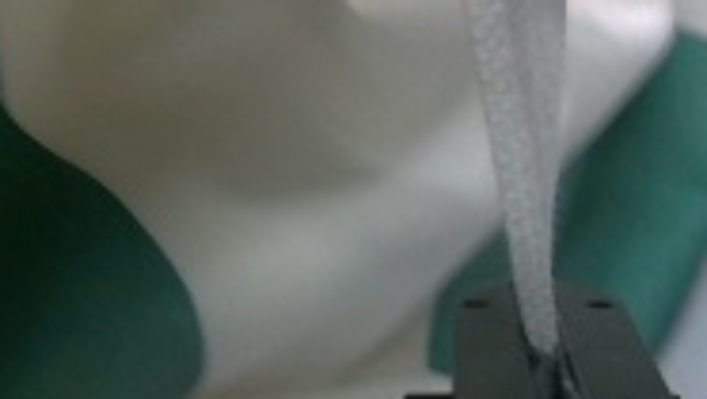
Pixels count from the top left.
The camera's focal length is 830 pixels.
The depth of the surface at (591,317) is 3.9 in.
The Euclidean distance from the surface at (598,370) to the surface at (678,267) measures 4.4 in.
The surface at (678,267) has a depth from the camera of 7.2 in.
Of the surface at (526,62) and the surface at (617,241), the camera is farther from the surface at (617,241).
